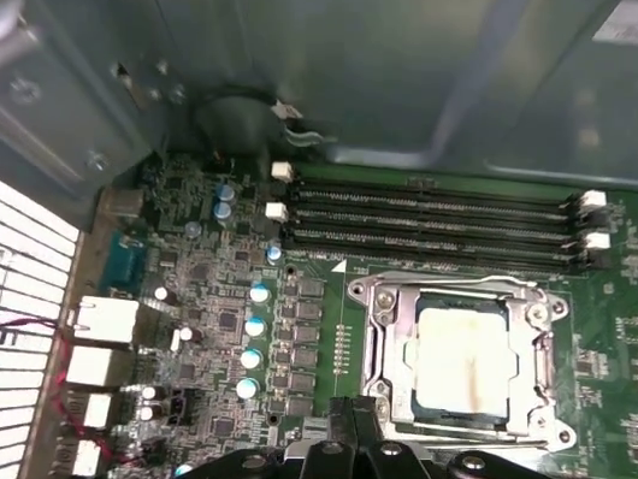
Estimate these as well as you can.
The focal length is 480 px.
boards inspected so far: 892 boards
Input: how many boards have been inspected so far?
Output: 892 boards have been inspected so far.
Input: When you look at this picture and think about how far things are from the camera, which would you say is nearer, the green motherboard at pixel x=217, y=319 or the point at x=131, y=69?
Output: the point at x=131, y=69
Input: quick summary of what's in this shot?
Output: A green motherboard inside a metal case, with a CPU in its socket, black memory slots, ports along the left side and a black gripper at the bottom edge.
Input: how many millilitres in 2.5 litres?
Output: 2.5 litres is 2500 millilitres.
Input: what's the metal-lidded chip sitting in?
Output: It's sitting in the square metal-framed socket on the green board.
